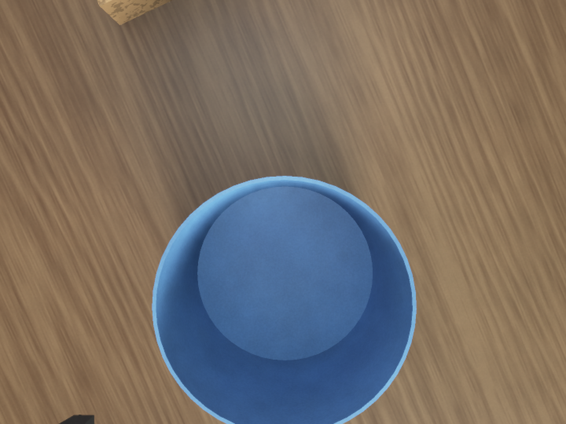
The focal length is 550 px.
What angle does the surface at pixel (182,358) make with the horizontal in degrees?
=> Approx. 89 degrees.
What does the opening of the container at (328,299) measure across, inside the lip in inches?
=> Approx. 3in.
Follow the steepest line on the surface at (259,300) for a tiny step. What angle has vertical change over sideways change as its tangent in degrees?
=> Approx. 0 degrees.
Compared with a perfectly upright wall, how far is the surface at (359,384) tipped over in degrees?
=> Approx. 1 degree.
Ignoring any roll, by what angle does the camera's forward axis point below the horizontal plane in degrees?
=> Approx. 87 degrees.
